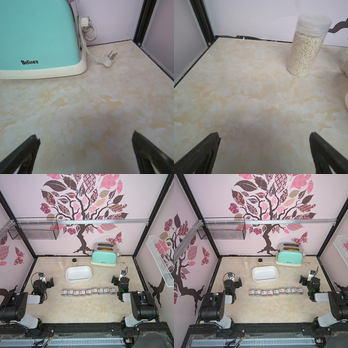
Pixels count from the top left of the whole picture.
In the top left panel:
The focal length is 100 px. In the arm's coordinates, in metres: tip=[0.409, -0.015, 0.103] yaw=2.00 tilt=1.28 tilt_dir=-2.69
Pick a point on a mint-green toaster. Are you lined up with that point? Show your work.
Mint-green toaster: pixel (21, 37)
Going straight down, the gripper lands at: (90, 161)
Error right in the image ~ -0.143 m
Error up in the image ~ 0.188 m
Image right, in the arm's axes = (cos(yaw), sin(yaw)) = (cos(2.00), sin(2.00)) = (-0.416, 0.909)
Image up, in the arm's axes = (-sin(yaw), cos(yaw)) = (-0.909, -0.416)
Move = error right * image right + error up * image up = -0.143 * (-0.416, 0.909) + 0.188 * (-0.909, -0.416) = (-0.111, -0.208) m
Goal = tip + move = (0.409, -0.015) + (-0.111, -0.208) = (0.298, -0.223) m
Length of the move = sqrt((-0.111)**2 + (-0.208)**2) = 0.236 m
Lined up (within 0.02 m)? 0.236 >= 0.02, so no
